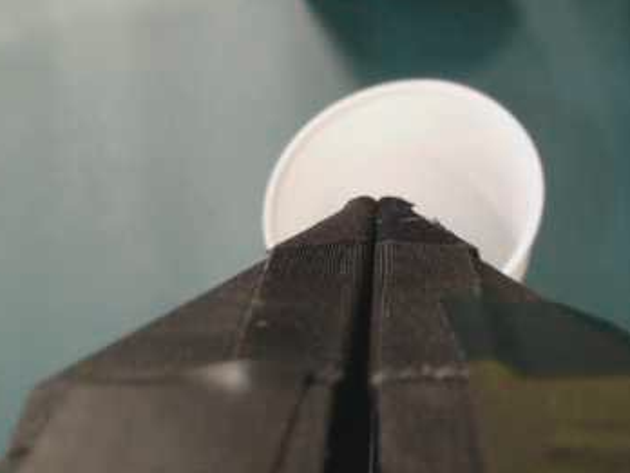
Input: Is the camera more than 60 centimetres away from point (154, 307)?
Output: No.
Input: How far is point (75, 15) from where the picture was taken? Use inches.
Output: Approx. 19.1 inches.
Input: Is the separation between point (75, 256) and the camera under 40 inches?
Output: Yes.
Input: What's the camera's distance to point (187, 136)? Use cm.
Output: Approx. 43.6 centimetres.
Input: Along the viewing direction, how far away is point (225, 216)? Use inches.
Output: Approx. 16.2 inches.
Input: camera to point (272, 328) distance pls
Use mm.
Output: Approx. 80 millimetres.
